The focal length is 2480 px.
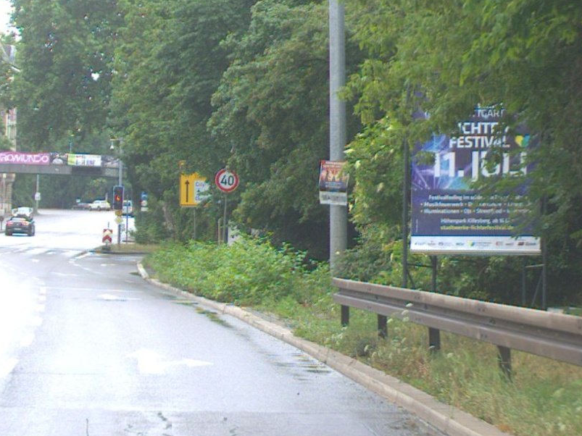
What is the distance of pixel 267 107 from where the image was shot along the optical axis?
58.0m

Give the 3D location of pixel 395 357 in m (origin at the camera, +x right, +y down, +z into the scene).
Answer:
(1.04, 1.37, 24.66)

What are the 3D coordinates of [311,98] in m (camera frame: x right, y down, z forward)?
(0.42, -2.43, 51.00)

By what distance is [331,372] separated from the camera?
80.8ft

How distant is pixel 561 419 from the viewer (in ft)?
52.9

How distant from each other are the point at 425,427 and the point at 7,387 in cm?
455

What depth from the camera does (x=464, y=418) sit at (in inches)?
703

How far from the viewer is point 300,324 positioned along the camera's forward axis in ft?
118

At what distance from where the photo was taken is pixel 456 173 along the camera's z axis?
33491mm

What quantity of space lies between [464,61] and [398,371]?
9.80ft

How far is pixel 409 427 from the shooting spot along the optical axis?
58.8 feet

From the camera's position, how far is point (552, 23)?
19.6 meters

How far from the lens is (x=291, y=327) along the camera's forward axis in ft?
115

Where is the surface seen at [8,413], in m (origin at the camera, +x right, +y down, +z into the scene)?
(-2.12, 1.45, 18.54)
